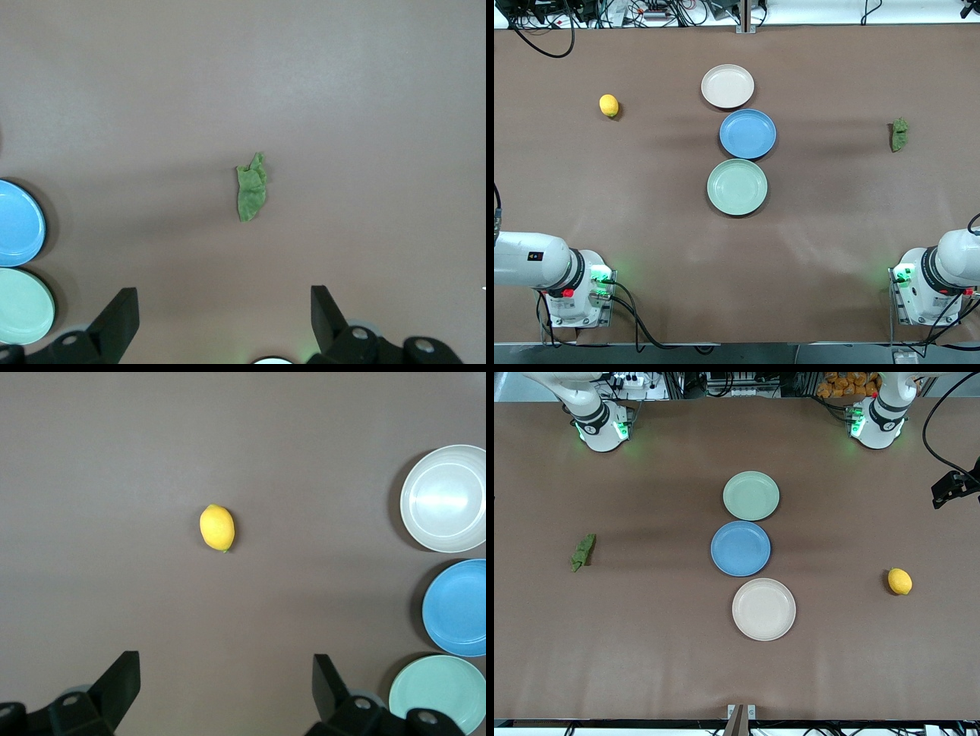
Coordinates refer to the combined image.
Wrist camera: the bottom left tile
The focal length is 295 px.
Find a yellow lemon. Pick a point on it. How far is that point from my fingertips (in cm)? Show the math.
Where the fingertips would meet: at (226, 668), depth ≈ 16.4 cm
Yellow lemon: at (217, 528), depth ≈ 53.9 cm
Forward = object depth - fingertip depth = 53.9 - 16.4 = 37.5 cm
Right of the fingertips ≈ -4.0 cm
Down from the fingertips ≈ -11.5 cm
Total distance = √(forward² + right² + down²) = √(37.5² + (-4.0)² + (-11.5)²) = 39.4 cm
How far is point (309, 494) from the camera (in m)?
0.574
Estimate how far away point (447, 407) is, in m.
0.543
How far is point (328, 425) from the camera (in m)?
0.555
